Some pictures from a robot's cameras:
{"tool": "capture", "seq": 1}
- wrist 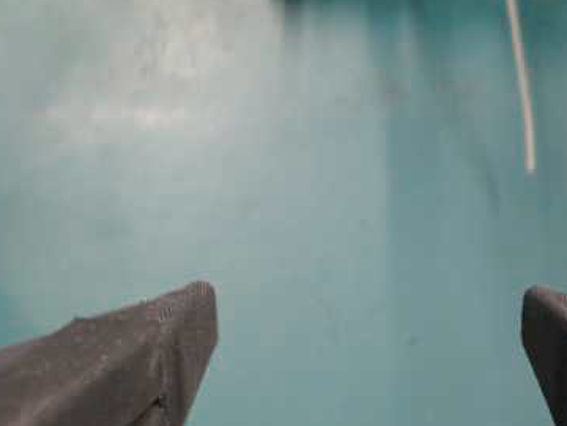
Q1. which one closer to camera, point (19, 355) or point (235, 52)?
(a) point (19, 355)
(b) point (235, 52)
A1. a

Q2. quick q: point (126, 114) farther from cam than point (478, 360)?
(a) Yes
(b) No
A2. a

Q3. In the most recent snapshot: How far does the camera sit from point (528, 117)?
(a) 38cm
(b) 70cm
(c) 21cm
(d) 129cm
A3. a

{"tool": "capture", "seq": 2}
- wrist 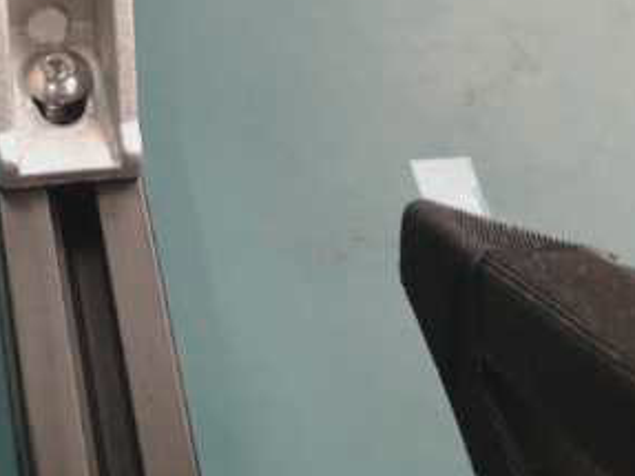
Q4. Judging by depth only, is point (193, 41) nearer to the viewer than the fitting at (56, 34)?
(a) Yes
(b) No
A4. b

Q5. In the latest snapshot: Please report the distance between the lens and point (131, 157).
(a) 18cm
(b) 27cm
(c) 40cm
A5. a

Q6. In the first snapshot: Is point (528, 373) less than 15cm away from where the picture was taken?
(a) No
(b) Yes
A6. a

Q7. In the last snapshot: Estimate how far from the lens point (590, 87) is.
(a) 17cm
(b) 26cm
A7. b

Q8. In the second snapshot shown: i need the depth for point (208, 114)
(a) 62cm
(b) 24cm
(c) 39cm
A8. b

